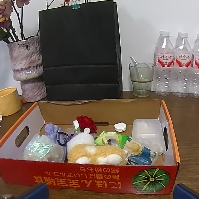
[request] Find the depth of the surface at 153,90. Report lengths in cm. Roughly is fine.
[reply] Somewhere near 66 centimeters.
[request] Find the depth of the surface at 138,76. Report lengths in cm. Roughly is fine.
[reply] Somewhere near 63 centimeters.
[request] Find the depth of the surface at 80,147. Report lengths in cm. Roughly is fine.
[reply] Somewhere near 32 centimeters.
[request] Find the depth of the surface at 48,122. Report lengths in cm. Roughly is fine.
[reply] Somewhere near 53 centimeters.
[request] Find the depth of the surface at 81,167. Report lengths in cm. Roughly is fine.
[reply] Somewhere near 27 centimeters.
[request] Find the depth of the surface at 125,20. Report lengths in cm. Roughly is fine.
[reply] Somewhere near 63 centimeters.
